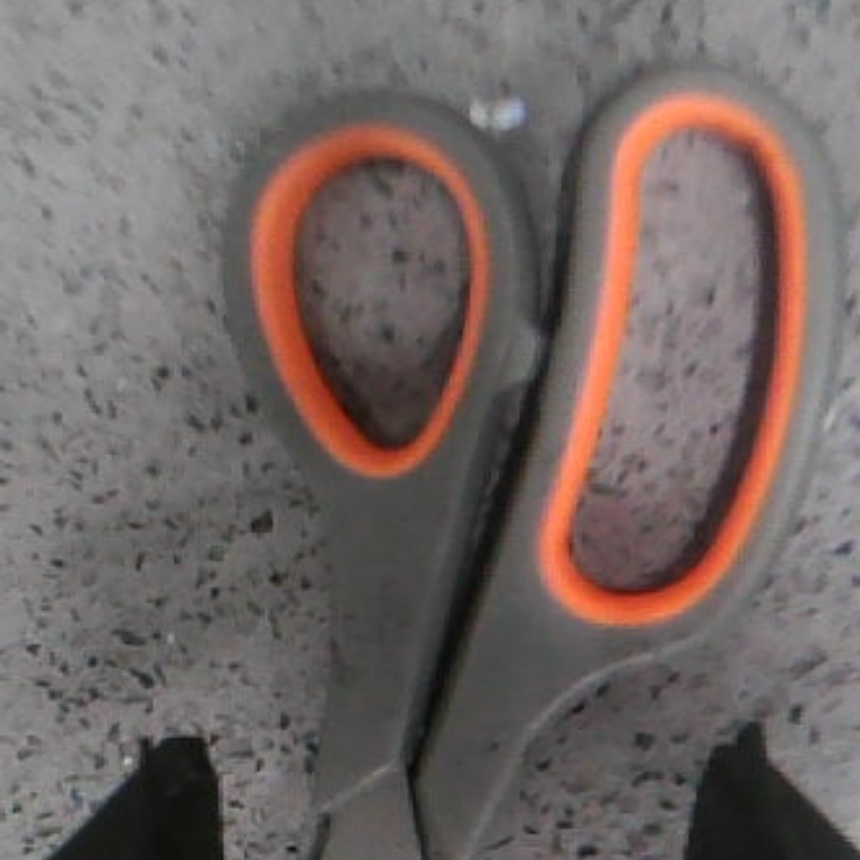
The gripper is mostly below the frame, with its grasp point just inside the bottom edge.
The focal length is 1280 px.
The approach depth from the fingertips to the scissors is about 4.7 cm.
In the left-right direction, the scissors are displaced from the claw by 0.3 cm right.
